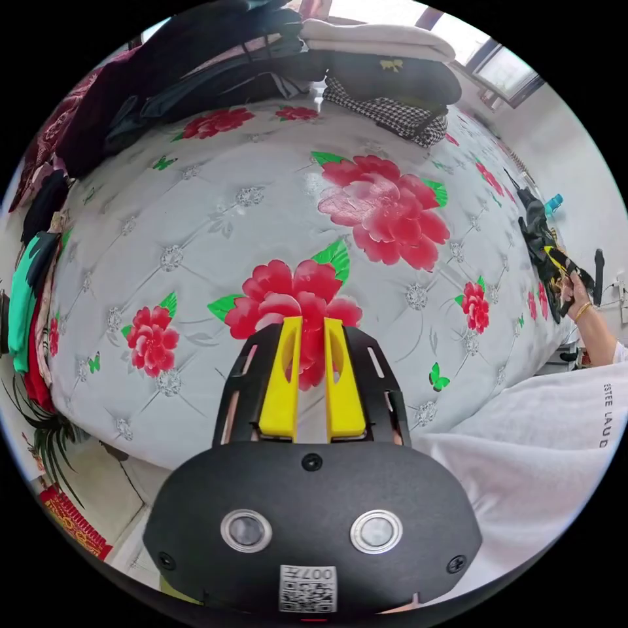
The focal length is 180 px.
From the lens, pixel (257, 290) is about 19 cm away.
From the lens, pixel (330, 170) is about 22 cm away.
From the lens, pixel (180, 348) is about 17 cm away.
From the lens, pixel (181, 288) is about 18 cm away.
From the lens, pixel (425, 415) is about 20 cm away.
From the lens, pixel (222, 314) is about 18 cm away.
